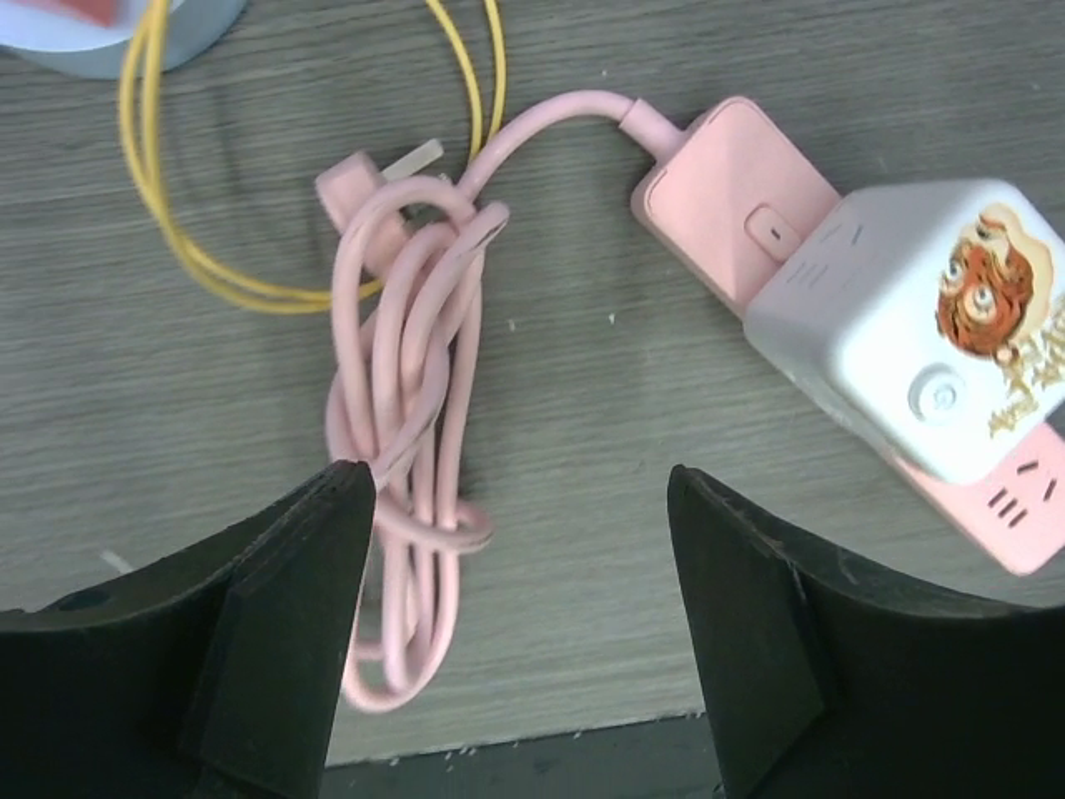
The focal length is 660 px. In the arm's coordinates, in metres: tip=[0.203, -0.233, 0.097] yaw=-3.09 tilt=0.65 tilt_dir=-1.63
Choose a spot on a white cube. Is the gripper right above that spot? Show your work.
White cube: at (916, 315)
Where the gripper would land: (500, 398)
Gap right in the picture ≈ 0.088 m
Gap up in the picture ≈ 0.039 m
Picture right, in the arm's axes = (cos(yaw), sin(yaw)) = (cos(-3.09), sin(-3.09)) = (-0.999, -0.052)
Picture up, in the arm's axes = (-sin(yaw), cos(yaw)) = (0.052, -0.999)
Move = gap right × picture right + gap up × picture up = 0.088 × (-0.999, -0.052) + 0.039 × (0.052, -0.999) = (-0.086, -0.044) m
New position = tip + move = (0.203, -0.233) + (-0.086, -0.044) = (0.117, -0.277) m
Distance to move = √((-0.086)² + (-0.044)²) = 0.097 m
Lined up (within 0.02 m)? 0.097 ≥ 0.02, so no
